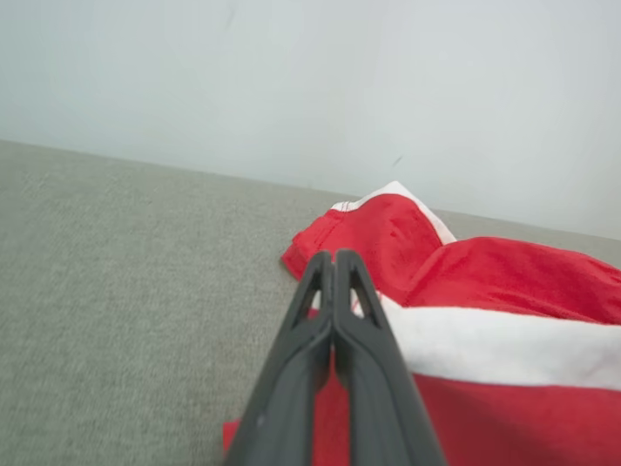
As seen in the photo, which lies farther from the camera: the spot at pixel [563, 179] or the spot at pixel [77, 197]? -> The spot at pixel [563, 179], by depth.
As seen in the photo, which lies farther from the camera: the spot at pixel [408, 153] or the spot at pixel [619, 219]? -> The spot at pixel [619, 219], by depth.
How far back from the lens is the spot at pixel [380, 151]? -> Depth: 604 mm.
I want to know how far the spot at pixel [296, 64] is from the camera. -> It's about 530 mm away.
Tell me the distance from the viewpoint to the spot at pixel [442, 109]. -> 593 mm, roughly.
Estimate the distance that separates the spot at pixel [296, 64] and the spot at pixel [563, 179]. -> They're about 480 mm apart.
